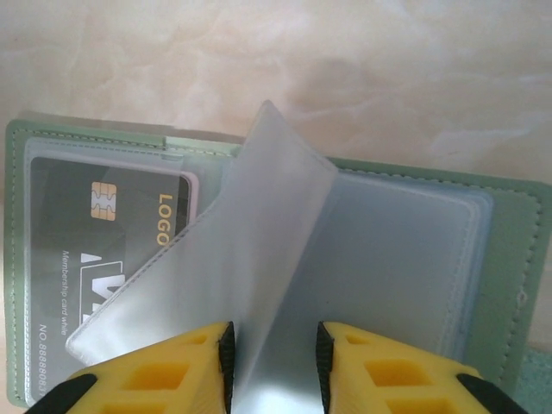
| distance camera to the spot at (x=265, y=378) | 3.9 in |
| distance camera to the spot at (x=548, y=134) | 3.1 in |
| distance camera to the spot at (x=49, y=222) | 4.4 in |
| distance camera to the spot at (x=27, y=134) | 4.5 in |
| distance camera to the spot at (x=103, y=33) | 4.1 in |
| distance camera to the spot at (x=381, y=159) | 3.5 in |
